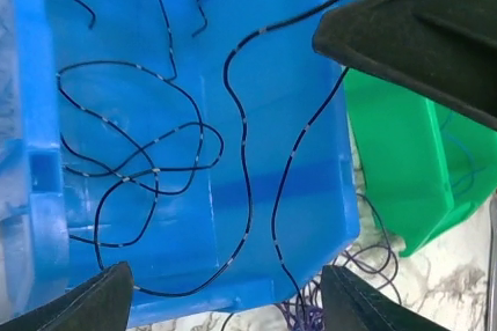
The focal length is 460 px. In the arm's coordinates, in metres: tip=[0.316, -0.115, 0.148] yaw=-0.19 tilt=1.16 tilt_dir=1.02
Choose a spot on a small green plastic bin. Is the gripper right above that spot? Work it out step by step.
Small green plastic bin: pixel (435, 163)
Where the gripper would land: (89, 283)
Error right in the picture: about 0.232 m
Error up in the picture: about 0.091 m
Picture right, in the arm's axes = (cos(yaw), sin(yaw)) = (cos(-0.19), sin(-0.19)) = (0.982, -0.189)
Picture up, in the arm's axes = (-sin(yaw), cos(yaw)) = (0.189, 0.982)
Move = error right * picture right + error up * picture up = 0.232 * (0.982, -0.189) + 0.091 * (0.189, 0.982) = (0.245, 0.046) m
New position = tip + move = (0.316, -0.115) + (0.245, 0.046) = (0.561, -0.069) m
Length of the move = sqrt(0.245^2 + 0.046^2) = 0.249 m
Lined up (within 0.02 m)? 0.249 >= 0.02, so no
